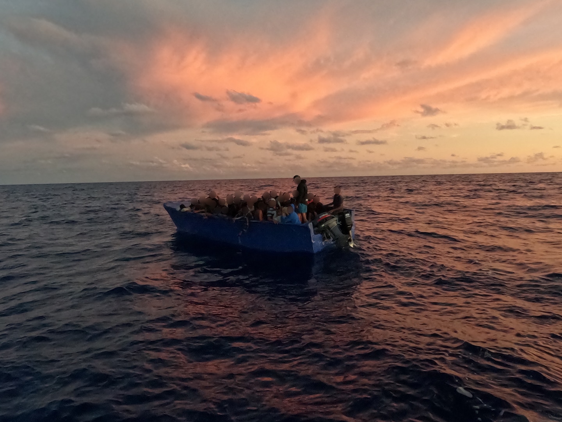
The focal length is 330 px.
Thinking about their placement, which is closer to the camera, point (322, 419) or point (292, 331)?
point (322, 419)

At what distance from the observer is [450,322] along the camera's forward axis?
7105 mm

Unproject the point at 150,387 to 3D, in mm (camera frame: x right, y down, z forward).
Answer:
(-2088, 2804, 5227)

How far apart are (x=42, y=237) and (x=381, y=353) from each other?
66.2ft

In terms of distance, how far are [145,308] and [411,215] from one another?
21.0m

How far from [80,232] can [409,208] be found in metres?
25.1

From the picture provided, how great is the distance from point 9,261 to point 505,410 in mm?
17071

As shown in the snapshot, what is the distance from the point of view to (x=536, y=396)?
4.73m

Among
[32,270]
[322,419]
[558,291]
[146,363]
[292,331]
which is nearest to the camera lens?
[322,419]

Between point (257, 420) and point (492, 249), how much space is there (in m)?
12.4

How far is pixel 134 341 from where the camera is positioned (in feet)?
22.0

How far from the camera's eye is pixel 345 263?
12.1m

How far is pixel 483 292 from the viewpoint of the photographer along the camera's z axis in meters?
8.80

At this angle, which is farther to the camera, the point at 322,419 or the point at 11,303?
the point at 11,303

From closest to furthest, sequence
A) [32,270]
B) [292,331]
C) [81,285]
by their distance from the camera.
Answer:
[292,331]
[81,285]
[32,270]

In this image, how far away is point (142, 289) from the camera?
9.79m

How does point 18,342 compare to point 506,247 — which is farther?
point 506,247

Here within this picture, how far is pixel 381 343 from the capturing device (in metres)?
6.29

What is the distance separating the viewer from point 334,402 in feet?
15.5

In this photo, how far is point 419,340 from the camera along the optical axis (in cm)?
634

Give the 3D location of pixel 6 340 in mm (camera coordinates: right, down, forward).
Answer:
(-5769, 2722, 6895)

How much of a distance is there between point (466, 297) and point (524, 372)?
3374 millimetres

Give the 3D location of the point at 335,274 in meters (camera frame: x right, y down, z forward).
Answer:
(1.81, 2.12, 10.89)
